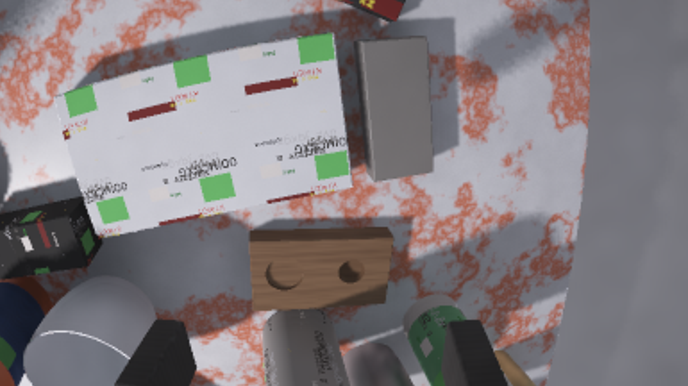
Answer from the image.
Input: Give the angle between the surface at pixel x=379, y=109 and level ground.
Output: approximately 1 deg
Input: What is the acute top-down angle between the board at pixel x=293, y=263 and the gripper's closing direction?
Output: approximately 5 deg
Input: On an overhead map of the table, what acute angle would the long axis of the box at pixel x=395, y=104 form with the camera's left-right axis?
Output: approximately 84 deg
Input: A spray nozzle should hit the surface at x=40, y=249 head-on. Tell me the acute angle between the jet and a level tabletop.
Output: approximately 90 deg
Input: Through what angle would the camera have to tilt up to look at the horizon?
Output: approximately 66 deg
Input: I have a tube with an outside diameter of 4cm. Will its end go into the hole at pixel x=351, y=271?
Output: no
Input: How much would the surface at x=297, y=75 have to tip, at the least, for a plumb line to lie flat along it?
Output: approximately 90 deg
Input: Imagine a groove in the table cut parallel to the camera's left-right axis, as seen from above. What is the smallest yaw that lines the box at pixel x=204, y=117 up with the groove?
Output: approximately 7 deg
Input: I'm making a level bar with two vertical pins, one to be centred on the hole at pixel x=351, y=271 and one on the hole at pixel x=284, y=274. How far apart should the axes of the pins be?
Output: approximately 4cm
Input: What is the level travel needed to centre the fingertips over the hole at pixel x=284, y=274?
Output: approximately 5cm
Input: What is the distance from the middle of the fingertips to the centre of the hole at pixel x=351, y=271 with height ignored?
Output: approximately 7cm
